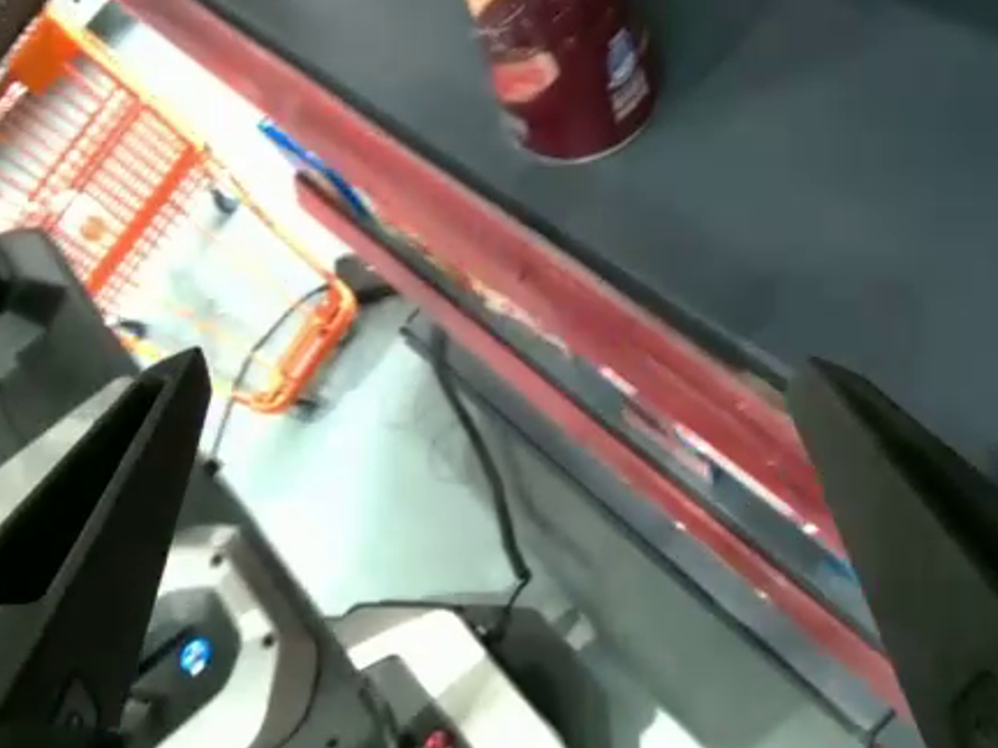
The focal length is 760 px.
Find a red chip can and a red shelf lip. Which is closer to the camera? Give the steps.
Red chip can: at (563, 33), depth ≈ 26.9 cm
Red shelf lip: at (431, 204), depth ≈ 35.8 cm
Depths: 26.9 < 35.8
Answer: red chip can
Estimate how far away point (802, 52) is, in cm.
29.6
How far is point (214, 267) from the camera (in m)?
1.948
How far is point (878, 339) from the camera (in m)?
0.251
